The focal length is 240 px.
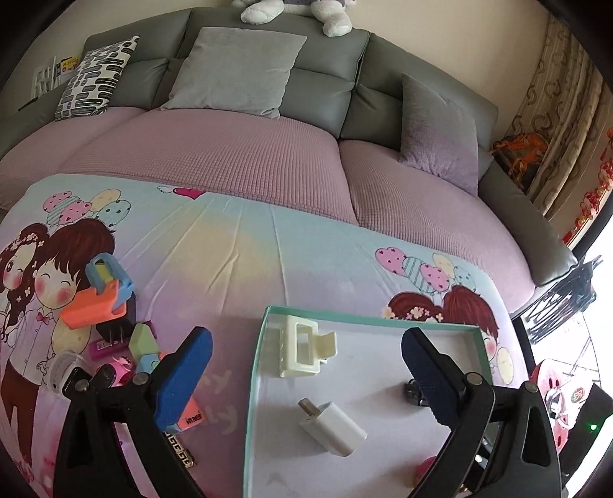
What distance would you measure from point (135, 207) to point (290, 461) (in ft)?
1.192

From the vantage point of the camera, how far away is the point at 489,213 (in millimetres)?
699

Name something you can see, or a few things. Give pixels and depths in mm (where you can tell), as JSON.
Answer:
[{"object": "purple cover", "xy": [238, 153], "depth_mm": 438}, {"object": "cream hair clip", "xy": [305, 351], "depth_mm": 194}, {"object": "white charger plug", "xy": [333, 427], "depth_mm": 141}, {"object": "green-rimmed white tray", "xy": [264, 330]}]

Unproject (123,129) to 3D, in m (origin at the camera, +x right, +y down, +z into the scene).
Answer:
(-0.508, -0.376, 0.427)

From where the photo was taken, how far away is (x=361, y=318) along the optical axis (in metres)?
0.228

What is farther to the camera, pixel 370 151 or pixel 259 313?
pixel 370 151

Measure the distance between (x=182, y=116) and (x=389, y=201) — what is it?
60.9 centimetres

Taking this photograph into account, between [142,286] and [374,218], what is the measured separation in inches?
16.56

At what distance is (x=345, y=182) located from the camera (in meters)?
0.535

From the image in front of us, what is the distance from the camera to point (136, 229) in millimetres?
248

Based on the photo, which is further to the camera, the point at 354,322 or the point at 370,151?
the point at 370,151

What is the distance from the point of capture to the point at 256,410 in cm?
17.2

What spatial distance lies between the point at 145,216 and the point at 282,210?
20.6cm

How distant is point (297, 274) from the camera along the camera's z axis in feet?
0.904

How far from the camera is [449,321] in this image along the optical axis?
0.946ft

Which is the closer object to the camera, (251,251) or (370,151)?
(251,251)

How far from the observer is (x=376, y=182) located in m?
0.536

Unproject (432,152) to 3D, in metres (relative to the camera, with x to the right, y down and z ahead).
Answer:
(0.438, -0.383, 0.659)
